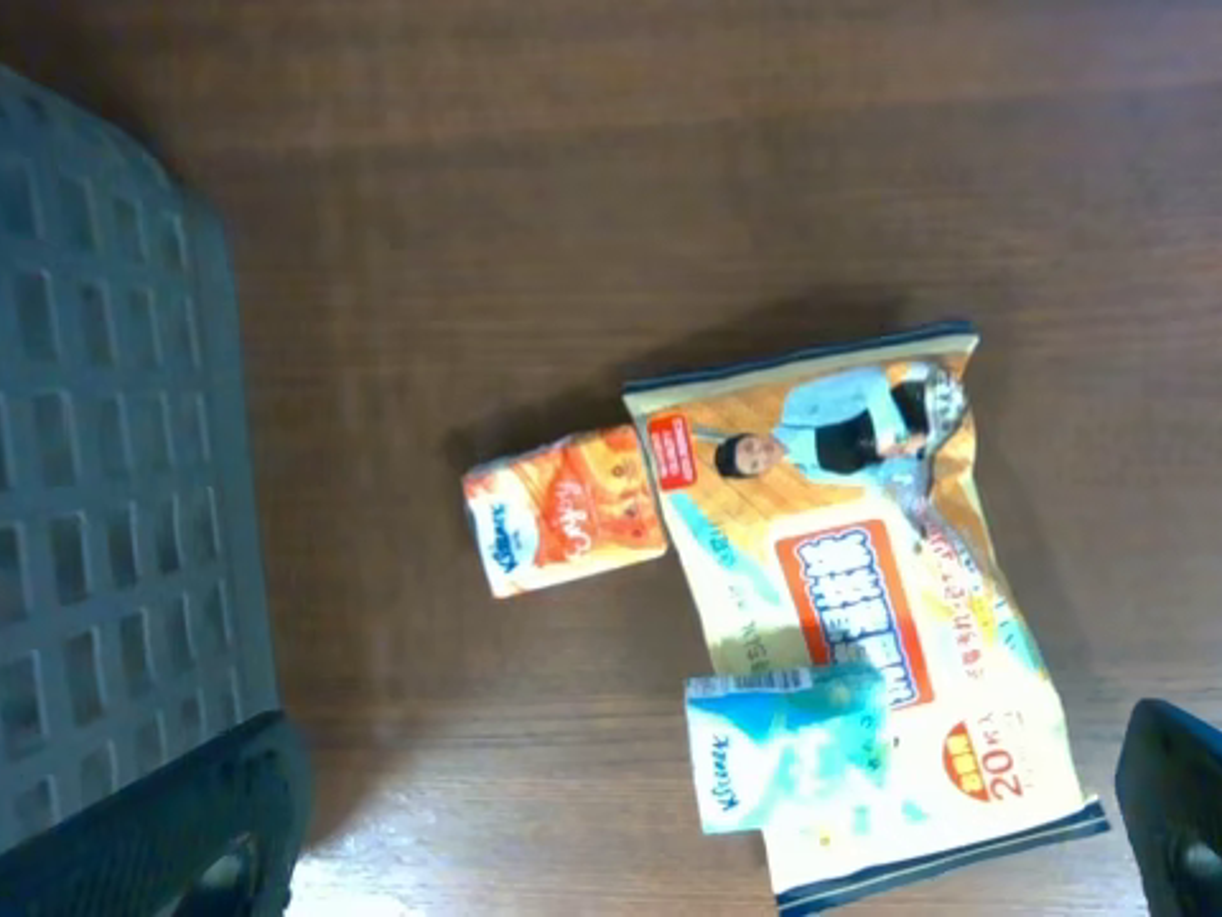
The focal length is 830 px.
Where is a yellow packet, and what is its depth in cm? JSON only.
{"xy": [810, 444], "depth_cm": 30.4}
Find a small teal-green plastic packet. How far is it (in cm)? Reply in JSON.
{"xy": [787, 727], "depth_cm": 29.6}
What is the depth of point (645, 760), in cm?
36.3
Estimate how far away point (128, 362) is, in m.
0.283
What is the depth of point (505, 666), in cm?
36.5
